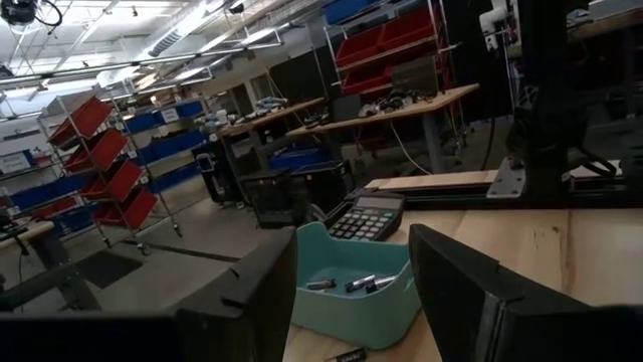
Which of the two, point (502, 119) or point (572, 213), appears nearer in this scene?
point (572, 213)

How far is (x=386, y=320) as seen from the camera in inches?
12.30

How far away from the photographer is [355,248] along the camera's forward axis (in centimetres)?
46.3

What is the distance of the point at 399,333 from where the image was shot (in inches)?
12.90

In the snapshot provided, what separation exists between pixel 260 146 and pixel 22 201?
294.8 centimetres

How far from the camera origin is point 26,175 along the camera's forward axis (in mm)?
4435

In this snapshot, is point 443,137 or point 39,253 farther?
point 443,137

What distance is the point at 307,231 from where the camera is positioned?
48.6cm

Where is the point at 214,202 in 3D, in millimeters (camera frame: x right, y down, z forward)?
(-1558, 268, 4641)

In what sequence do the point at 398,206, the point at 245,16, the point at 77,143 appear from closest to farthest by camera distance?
1. the point at 398,206
2. the point at 77,143
3. the point at 245,16

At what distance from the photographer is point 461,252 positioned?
81 millimetres

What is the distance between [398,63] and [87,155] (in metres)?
3.303

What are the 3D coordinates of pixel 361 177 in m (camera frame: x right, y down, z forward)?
(0.408, -0.069, 3.544)

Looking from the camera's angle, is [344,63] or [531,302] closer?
[531,302]

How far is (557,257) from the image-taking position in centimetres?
37.8

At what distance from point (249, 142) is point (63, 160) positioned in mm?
1972

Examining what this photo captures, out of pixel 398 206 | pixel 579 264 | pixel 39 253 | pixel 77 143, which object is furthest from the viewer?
pixel 77 143

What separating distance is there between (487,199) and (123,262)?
12.734 ft

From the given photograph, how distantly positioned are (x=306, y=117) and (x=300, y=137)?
0.823ft

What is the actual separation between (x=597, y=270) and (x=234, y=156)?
143.74 inches

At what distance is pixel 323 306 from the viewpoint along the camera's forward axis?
330 millimetres

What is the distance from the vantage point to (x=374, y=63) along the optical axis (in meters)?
3.499

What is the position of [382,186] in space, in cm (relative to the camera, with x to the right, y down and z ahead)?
(14.1, 0.6, 78.3)
